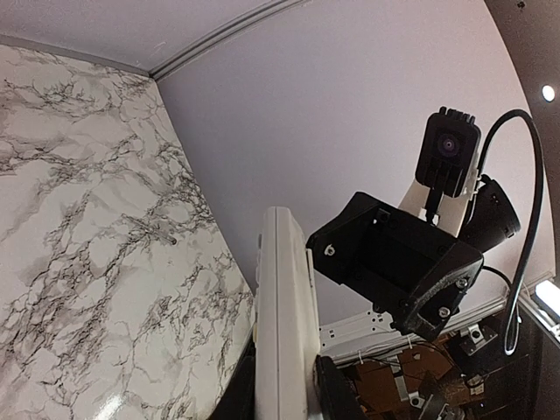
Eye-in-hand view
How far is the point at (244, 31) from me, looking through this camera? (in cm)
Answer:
Around 67.5 centimetres.
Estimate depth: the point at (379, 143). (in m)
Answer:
The depth is 0.692 metres.
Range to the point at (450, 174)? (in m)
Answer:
Roughly 0.166 metres from the viewpoint.
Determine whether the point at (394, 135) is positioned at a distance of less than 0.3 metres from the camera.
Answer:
no
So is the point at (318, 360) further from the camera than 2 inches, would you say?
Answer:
yes
